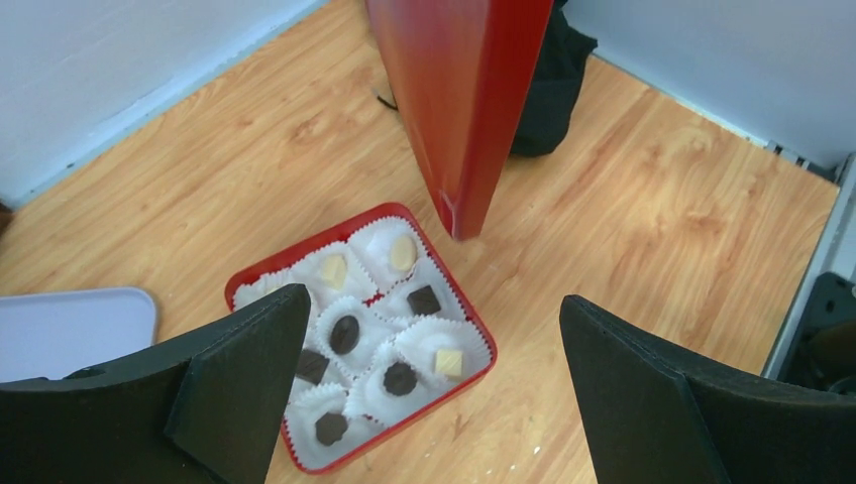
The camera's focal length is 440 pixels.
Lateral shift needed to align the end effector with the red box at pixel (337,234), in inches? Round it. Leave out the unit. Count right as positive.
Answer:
-4
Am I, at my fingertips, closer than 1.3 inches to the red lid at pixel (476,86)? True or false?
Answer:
False.
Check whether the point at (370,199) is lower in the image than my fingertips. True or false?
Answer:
False.
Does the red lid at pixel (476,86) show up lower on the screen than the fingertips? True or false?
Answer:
False.
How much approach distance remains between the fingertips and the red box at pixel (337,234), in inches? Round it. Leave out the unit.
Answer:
8
